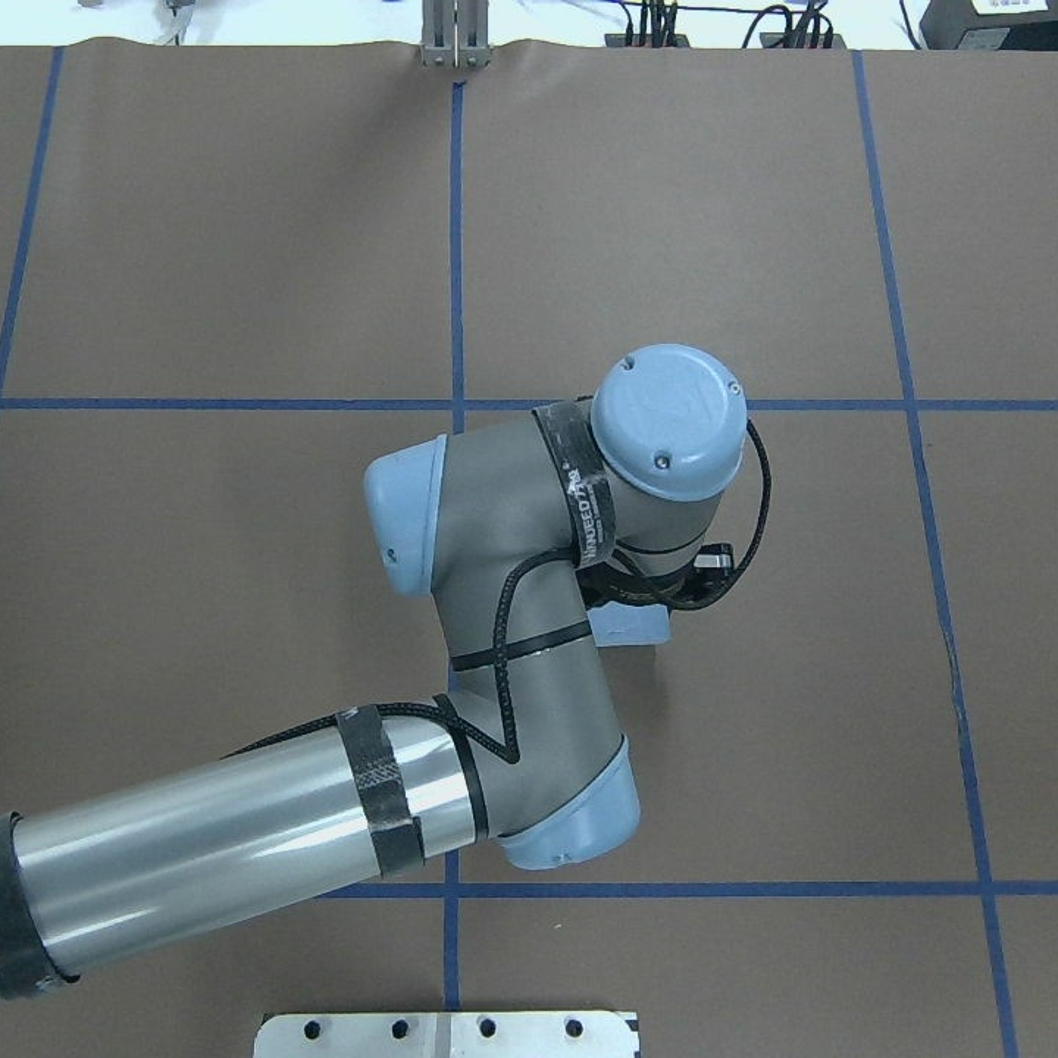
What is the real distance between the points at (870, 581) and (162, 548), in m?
0.586
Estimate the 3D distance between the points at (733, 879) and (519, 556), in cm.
39.5
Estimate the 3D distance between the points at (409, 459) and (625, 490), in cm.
10.9
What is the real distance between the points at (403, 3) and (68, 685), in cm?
86.7
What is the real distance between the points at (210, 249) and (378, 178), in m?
0.173
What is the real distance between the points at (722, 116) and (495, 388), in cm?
38.0
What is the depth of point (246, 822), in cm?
46.6
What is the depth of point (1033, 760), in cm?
79.5
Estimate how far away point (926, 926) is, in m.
0.754
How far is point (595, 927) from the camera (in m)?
0.753
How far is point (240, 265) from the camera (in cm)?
94.5
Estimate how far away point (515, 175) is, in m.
0.987
